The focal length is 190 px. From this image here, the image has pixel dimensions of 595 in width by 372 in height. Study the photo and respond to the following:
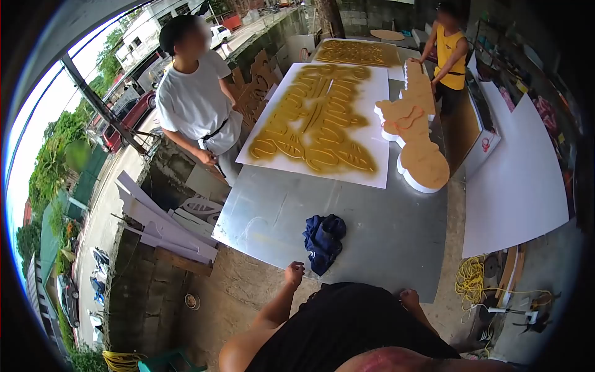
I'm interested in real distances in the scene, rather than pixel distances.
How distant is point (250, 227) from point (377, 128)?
0.956 meters

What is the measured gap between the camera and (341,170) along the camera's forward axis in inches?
39.79

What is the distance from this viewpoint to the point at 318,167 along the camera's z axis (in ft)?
3.417

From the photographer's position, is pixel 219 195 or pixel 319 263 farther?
pixel 219 195

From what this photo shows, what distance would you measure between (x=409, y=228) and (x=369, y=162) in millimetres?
417

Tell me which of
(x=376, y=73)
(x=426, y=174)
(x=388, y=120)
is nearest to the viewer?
(x=426, y=174)

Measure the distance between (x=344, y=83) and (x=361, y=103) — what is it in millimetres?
272

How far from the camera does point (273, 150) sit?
1.163m

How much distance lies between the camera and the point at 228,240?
953 millimetres

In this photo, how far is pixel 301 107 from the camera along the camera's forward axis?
129.6 cm

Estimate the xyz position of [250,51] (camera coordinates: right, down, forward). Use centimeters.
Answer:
(-57.5, -158.1, 180.4)

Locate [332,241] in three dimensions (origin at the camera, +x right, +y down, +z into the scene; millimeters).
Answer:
(150, 248, 795)

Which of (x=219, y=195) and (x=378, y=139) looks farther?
(x=219, y=195)

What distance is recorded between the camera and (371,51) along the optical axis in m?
1.584

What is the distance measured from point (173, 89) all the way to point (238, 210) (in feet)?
2.418

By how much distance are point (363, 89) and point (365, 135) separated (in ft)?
1.636

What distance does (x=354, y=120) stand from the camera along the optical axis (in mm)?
1151

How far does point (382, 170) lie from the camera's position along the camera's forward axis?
96.4 cm

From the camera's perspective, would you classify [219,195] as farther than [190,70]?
Yes

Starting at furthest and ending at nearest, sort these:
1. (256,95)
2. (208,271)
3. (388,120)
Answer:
1. (256,95)
2. (208,271)
3. (388,120)

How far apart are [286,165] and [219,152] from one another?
44.0cm

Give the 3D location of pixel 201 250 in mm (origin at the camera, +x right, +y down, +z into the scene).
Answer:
(-925, 631, 1574)

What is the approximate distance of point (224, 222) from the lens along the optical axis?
1.010 metres
